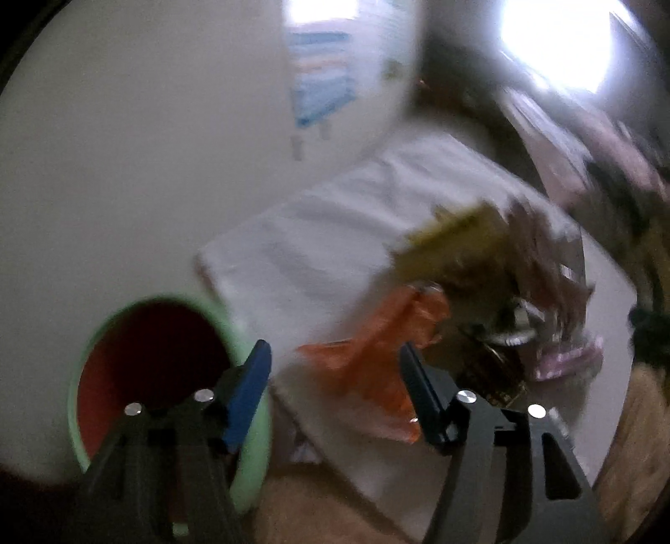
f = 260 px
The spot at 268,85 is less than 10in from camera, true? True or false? False.
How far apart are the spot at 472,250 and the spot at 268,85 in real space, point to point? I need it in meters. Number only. 0.527
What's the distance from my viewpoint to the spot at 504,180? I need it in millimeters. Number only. 360
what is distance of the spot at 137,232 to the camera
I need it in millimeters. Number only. 305
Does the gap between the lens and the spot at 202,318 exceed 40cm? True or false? False.
